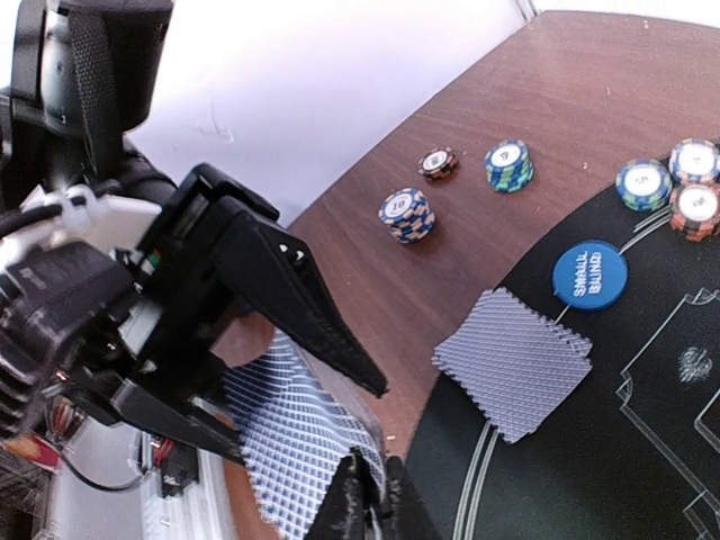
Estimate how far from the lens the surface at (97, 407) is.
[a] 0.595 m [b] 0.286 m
b
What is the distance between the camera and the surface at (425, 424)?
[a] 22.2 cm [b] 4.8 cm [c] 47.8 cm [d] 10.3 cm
a
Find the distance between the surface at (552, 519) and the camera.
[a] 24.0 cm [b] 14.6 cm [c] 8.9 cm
b
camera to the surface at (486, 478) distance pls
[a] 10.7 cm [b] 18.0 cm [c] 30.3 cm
b
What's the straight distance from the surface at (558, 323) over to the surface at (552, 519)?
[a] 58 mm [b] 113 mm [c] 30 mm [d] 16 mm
b
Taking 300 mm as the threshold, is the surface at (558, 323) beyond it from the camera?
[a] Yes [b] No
b
